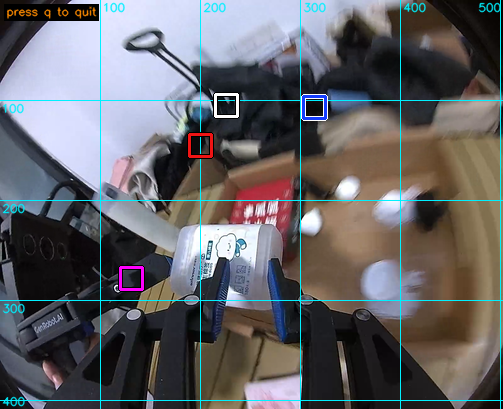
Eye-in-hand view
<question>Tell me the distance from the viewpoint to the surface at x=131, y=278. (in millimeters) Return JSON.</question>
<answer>{"answer_mm": 107}</answer>
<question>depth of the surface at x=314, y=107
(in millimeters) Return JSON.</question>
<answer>{"answer_mm": 368}</answer>
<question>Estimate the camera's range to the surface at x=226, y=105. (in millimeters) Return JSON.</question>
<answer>{"answer_mm": 571}</answer>
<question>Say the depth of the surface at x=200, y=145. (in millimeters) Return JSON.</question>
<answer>{"answer_mm": 649}</answer>
